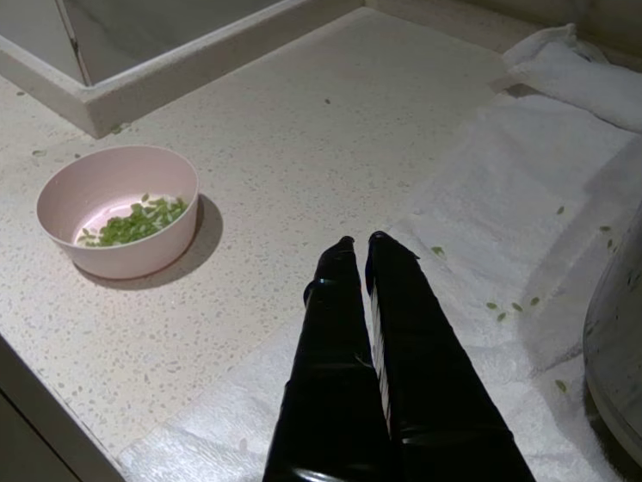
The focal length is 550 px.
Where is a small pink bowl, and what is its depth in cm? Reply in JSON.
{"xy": [93, 191], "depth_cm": 45.4}
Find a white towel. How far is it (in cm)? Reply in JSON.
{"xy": [525, 208], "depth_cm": 45.3}
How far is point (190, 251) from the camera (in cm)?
43.5
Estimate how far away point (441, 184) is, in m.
0.478
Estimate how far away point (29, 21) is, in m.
0.522
